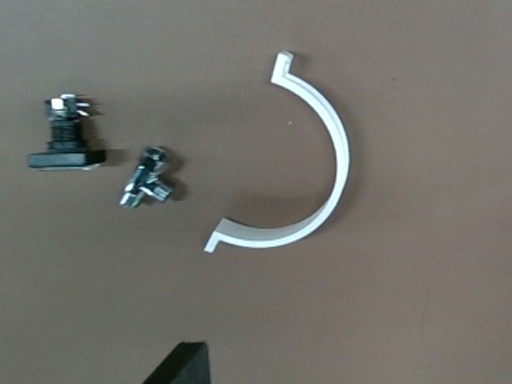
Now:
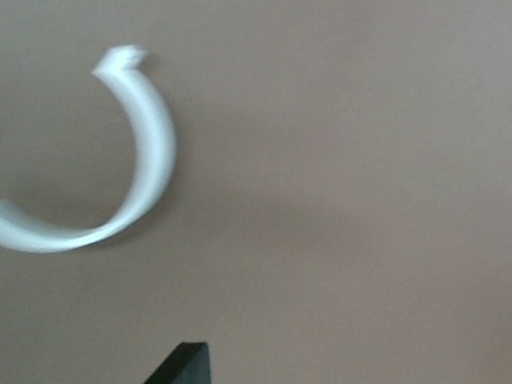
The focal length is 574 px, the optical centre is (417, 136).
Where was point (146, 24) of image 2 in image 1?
[288, 27]
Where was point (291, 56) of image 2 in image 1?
[424, 10]
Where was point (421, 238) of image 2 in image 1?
out of view
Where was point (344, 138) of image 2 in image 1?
[496, 68]
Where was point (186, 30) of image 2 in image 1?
[324, 20]
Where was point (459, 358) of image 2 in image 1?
out of view
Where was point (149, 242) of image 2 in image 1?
[356, 216]
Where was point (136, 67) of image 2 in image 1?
[293, 68]
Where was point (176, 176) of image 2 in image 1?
[359, 152]
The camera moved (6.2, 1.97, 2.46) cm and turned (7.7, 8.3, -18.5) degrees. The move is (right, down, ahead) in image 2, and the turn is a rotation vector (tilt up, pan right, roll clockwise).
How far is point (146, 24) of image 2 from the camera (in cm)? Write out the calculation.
Same point in image 1: (288, 27)
Lens distortion: small
Corrected for the turn = (288, 27) rotated by (-7.7, -8.3, 18.5) degrees = (233, 52)
Shift in x = 233 - 146 = 87 px
Pixels from centre = 233 - 417 = -184 px
Depth = (focal length × move right - pixels from centre × move ahead) / shift = (574 × 6.2 - (-184) × 2.46) / 87 = (3558.8 - (-452.64)) / 87 = 4011.44 / 87 = 46.1 cm
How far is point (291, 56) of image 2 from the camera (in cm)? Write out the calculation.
Same point in image 1: (424, 10)
Lens distortion: small
Corrected for the turn = (424, 10) rotated by (-7.7, -8.3, 18.5) degrees = (369, 83)
Shift in x = 369 - 291 = 78 px
Pixels from centre = 369 - 417 = -48 px
Depth = (focal length × move right - pixels from centre × move ahead) / shift = (574 × 6.2 - (-48) × 2.46) / 78 = (3558.8 - (-118.08)) / 78 = 3676.88 / 78 = 47.1 cm
